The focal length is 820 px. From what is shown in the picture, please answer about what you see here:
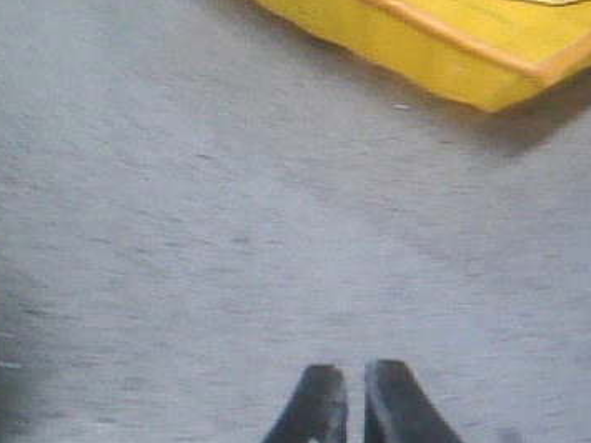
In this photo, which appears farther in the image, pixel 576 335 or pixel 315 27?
pixel 315 27

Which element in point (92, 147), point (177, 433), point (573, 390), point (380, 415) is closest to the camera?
point (380, 415)

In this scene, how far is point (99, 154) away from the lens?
375mm

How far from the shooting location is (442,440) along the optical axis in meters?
0.088

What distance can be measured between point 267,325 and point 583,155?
0.213 metres

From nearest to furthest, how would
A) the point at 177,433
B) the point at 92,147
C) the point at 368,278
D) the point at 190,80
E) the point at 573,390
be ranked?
the point at 177,433
the point at 573,390
the point at 368,278
the point at 92,147
the point at 190,80

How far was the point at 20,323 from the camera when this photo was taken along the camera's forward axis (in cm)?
29.8

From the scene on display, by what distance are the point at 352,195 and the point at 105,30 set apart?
17.7cm

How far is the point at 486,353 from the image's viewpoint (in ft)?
1.022

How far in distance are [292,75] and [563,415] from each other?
23.5cm

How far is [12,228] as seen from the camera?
0.332 metres

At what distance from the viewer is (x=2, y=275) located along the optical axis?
0.314 meters

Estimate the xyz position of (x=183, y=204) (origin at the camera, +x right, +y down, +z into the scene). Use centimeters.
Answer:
(-4.8, -0.7, 35.6)

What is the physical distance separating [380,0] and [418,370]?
0.185 meters

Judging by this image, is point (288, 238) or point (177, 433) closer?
point (177, 433)

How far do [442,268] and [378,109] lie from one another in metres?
0.120

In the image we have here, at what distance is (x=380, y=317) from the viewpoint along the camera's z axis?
0.319 metres

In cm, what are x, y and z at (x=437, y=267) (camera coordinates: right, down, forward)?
(6.0, 2.0, 34.6)

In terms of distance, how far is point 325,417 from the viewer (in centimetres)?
9.3

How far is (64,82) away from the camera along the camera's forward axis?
41.3 centimetres

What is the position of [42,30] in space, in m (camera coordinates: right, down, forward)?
(-0.133, -0.100, 0.447)

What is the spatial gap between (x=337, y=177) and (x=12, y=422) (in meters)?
0.180
